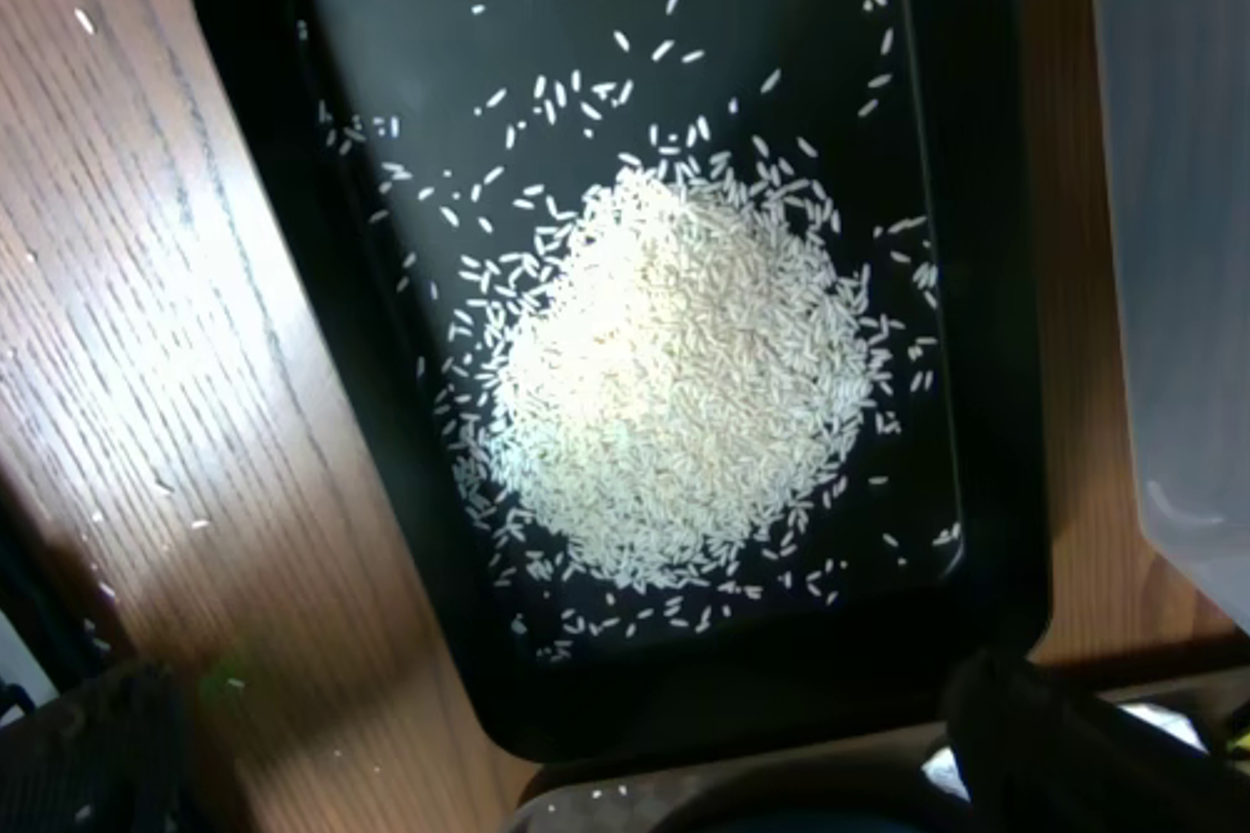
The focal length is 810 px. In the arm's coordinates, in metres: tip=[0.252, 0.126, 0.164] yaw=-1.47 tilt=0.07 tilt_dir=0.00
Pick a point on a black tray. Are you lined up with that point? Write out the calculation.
Black tray: pixel (358, 38)
Spot straight below the gripper: (552, 312)
Gap right in the picture ≈ -0.055 m
Gap up in the picture ≈ 0.079 m
Picture right, in the arm's axes = (cos(yaw), sin(yaw)) = (cos(-1.47), sin(-1.47)) = (0.101, -0.995)
Picture up, in the arm's axes = (-sin(yaw), cos(yaw)) = (0.995, 0.101)
Move = gap right * picture right + gap up * picture up = -0.055 * (0.101, -0.995) + 0.079 * (0.995, 0.101) = (0.073, 0.063) m
Target = tip + move = (0.252, 0.126) + (0.073, 0.063) = (0.325, 0.189) m
Length of the move = sqrt(0.073^2 + 0.063^2) = 0.096 m
Lined up (within 0.02 m)? 0.096 >= 0.02, so no
